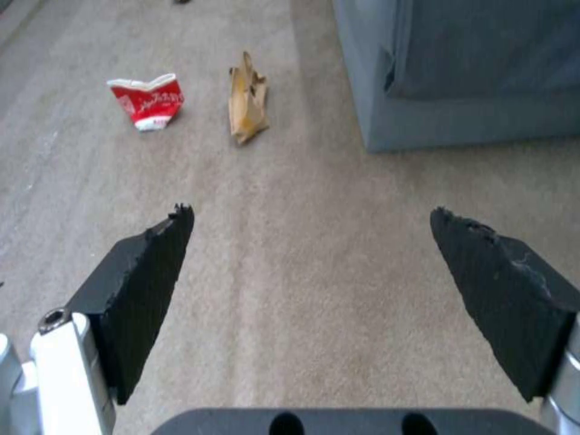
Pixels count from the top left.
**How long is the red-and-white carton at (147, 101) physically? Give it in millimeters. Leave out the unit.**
151

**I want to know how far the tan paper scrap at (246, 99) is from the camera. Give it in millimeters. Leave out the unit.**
614

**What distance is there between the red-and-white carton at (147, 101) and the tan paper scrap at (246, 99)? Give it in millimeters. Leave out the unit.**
242

